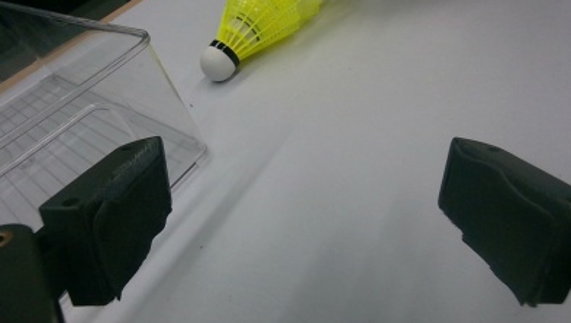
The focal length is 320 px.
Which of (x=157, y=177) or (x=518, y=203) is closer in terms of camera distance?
(x=518, y=203)

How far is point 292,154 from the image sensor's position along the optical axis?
185mm

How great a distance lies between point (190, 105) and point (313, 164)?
0.388 ft

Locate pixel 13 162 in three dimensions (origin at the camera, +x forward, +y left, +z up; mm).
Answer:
(110, 96, 0)

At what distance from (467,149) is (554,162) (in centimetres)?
10.0

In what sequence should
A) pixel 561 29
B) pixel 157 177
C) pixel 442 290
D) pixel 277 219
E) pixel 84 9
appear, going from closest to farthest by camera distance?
pixel 157 177 → pixel 442 290 → pixel 277 219 → pixel 561 29 → pixel 84 9

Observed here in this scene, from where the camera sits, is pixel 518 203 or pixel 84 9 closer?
pixel 518 203

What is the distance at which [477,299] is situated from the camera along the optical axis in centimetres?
11.5

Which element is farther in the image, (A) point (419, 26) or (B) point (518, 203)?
(A) point (419, 26)

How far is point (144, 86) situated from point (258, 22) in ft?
0.420

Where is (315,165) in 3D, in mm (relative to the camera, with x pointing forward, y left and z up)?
(175, -16, -2)

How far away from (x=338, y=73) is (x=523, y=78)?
112 millimetres

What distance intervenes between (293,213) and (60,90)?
277mm

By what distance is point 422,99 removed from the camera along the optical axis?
0.192 metres

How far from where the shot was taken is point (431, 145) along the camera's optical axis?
16.7 cm

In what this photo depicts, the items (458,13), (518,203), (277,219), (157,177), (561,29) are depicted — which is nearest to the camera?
(518,203)

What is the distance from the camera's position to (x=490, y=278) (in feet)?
0.391

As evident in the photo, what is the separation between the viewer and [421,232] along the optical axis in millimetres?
137

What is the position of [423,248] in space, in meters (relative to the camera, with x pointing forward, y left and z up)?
(0.132, -0.058, -0.037)

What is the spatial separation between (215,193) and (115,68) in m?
0.080

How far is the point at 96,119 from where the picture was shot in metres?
0.142

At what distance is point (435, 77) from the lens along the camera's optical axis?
0.664 ft

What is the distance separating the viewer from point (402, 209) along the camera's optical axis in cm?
14.6
